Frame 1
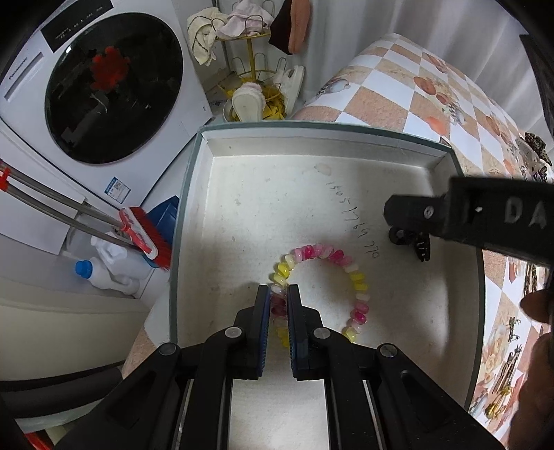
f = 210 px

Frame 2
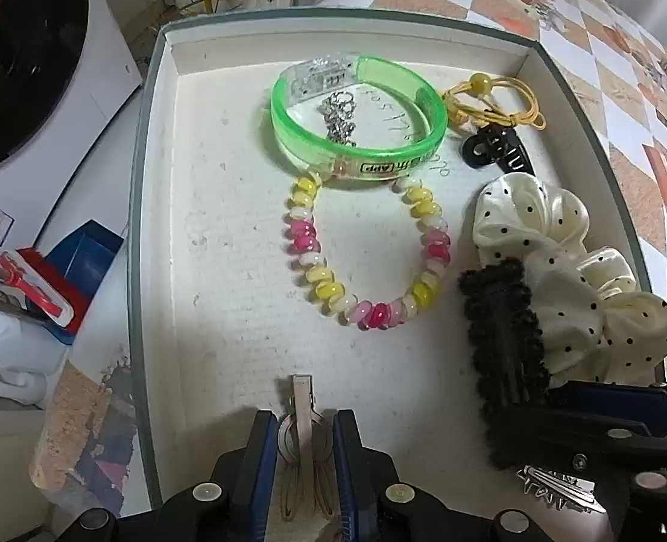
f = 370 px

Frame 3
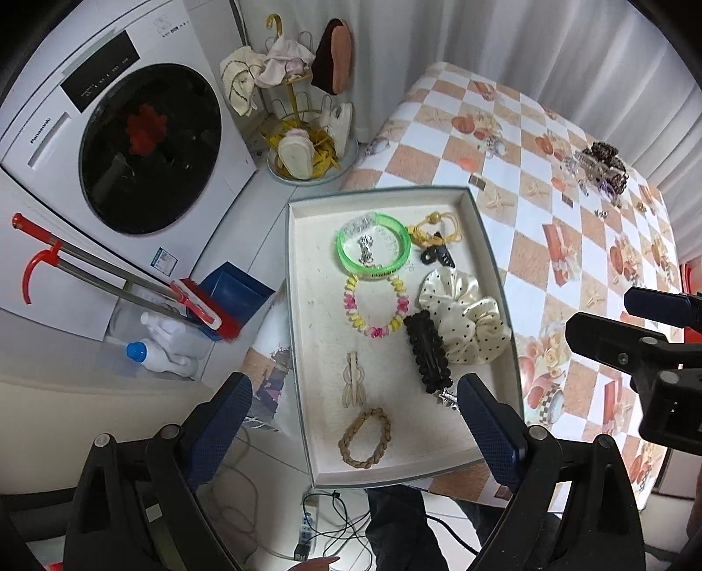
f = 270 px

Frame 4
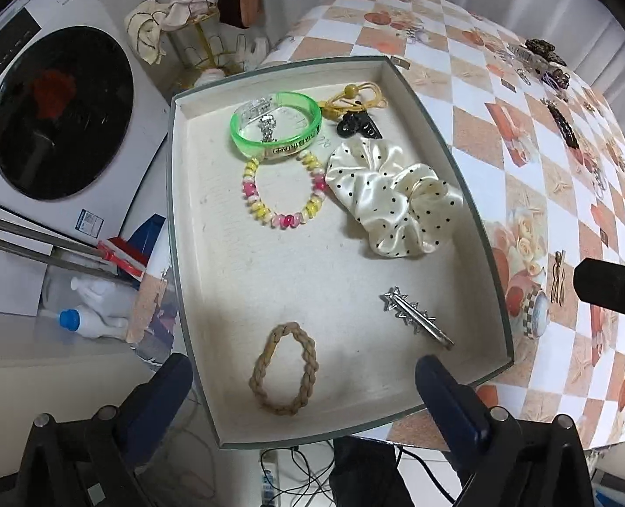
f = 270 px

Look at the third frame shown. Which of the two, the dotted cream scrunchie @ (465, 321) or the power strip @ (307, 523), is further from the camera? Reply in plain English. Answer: The power strip sits farther back.
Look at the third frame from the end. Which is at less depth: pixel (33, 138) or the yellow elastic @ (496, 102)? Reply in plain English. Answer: The nearer one is the yellow elastic @ (496, 102).
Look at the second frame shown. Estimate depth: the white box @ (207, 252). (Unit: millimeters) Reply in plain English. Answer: 140 millimetres.
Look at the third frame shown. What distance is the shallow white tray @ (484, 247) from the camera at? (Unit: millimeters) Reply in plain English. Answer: Approximately 267 millimetres.
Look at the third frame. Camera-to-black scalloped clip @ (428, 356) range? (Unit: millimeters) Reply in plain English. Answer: The camera is 245 millimetres from the black scalloped clip @ (428, 356).
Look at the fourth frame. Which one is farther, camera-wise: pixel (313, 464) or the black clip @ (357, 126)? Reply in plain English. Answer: Pixel (313, 464).
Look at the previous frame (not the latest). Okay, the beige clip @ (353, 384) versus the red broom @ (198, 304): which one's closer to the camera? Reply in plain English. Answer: That's the beige clip.
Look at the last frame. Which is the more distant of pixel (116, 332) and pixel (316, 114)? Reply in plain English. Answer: The farther one is pixel (116, 332).
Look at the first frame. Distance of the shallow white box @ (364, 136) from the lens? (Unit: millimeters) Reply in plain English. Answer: Its depth is about 138 millimetres.
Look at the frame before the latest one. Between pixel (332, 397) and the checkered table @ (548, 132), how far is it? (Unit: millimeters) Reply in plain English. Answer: It's about 622 millimetres.
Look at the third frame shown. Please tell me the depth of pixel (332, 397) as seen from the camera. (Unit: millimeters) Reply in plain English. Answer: It's 251 millimetres away.
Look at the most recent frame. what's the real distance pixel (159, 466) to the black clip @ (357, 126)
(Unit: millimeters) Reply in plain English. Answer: I get 1084 millimetres.
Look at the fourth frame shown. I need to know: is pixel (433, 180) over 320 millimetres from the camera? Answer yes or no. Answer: no
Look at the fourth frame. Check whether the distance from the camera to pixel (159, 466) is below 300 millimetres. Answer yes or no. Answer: no
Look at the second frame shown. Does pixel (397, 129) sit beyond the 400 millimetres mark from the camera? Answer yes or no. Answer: no
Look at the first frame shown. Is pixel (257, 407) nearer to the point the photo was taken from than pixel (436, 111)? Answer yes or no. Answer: yes
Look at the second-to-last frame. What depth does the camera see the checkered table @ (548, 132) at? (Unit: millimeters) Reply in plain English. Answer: Maybe 369 millimetres.
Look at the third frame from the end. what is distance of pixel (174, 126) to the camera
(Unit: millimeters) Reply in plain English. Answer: I'd say 158 millimetres.
